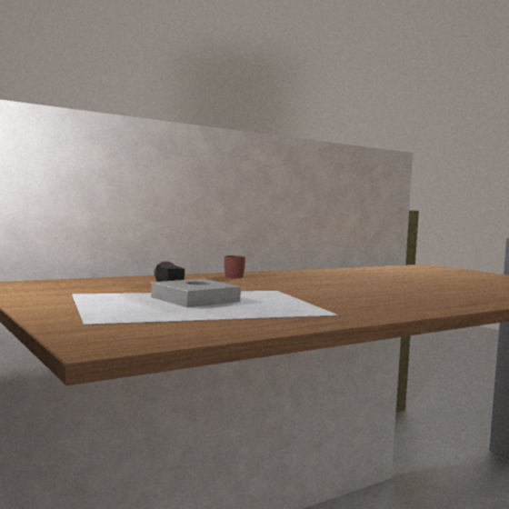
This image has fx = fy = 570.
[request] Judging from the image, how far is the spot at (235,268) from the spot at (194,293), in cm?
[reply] Approximately 45.2 centimetres.
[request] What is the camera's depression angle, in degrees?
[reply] Approximately 5 deg.
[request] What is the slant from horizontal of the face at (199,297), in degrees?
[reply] Approximately 90 deg.
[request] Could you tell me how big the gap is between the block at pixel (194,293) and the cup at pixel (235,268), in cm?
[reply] Approximately 27.8 centimetres.
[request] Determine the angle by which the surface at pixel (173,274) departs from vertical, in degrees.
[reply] Approximately 1 deg.
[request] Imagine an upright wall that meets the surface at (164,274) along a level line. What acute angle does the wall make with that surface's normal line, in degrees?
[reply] Approximately 90 deg.
